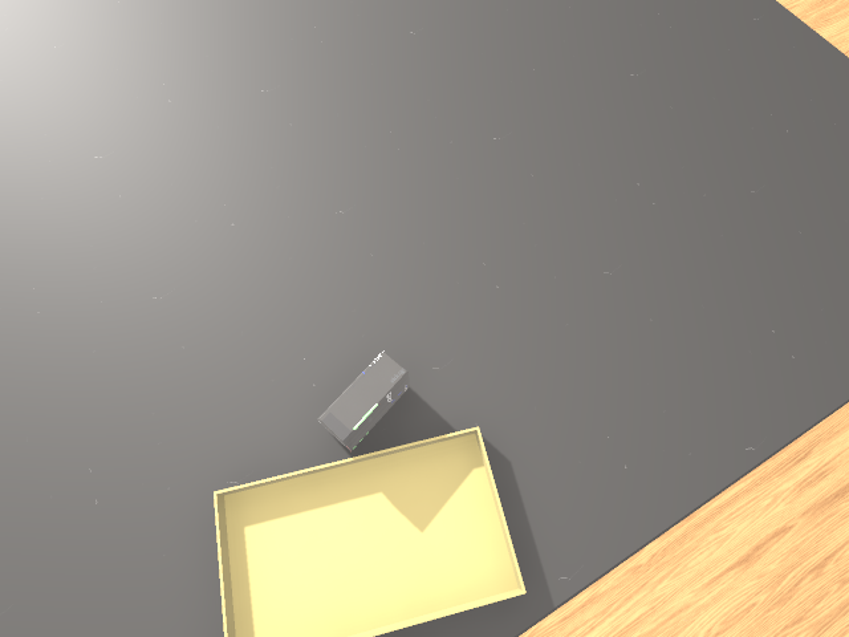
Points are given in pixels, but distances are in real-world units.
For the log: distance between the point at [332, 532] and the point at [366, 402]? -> ~9.2 centimeters
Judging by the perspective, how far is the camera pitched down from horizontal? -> ~67 deg
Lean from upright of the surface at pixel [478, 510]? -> ~90 deg
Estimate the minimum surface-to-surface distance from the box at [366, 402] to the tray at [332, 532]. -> ~0.7 centimeters
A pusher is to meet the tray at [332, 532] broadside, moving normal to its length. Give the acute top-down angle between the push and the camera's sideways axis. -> ~76 deg
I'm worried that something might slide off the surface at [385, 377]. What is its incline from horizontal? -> ~0 deg
